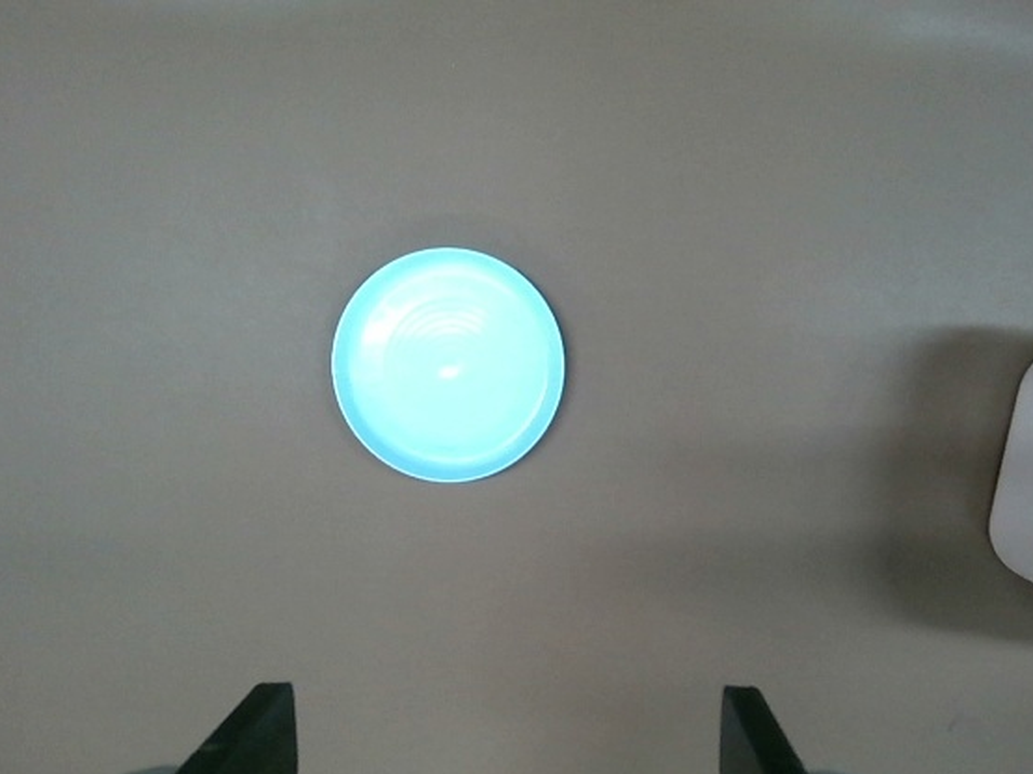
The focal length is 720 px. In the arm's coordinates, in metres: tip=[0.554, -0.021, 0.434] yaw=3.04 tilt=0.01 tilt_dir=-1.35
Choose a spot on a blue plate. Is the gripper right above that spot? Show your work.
Blue plate: at (449, 365)
Where the gripper would land: (543, 488)
Error right in the image ≈ -0.073 m
Error up in the image ≈ 0.103 m
Image right, in the arm's axes = (cos(yaw), sin(yaw)) = (cos(3.04), sin(3.04)) = (-0.995, 0.101)
Image up, in the arm's axes = (-sin(yaw), cos(yaw)) = (-0.101, -0.995)
Move = error right × image right + error up × image up = -0.073 × (-0.995, 0.101) + 0.103 × (-0.101, -0.995) = (0.062, -0.110) m
New position = tip + move = (0.554, -0.021) + (0.062, -0.110) = (0.616, -0.131) m
Distance to move = √(0.062² + (-0.110)²) = 0.126 m
Lined up (within 0.02 m)? 0.126 ≥ 0.02, so no
